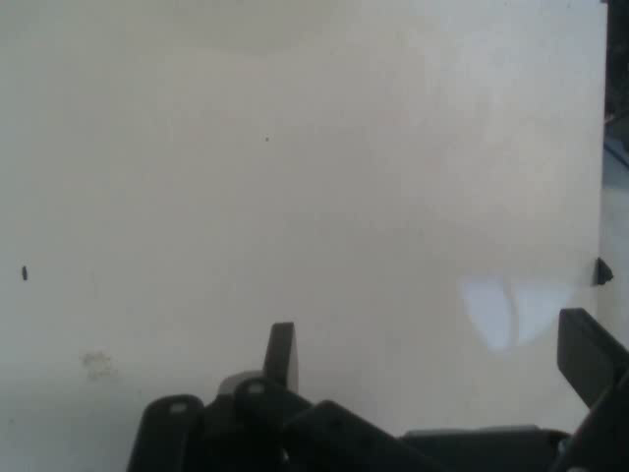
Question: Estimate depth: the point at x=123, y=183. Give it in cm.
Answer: 37.6 centimetres

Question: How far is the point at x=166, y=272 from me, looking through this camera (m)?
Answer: 0.380 metres

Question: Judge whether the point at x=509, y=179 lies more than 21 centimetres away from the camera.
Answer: Yes

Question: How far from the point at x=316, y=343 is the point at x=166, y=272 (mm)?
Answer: 107 millimetres

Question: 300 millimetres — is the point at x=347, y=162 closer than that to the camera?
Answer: No

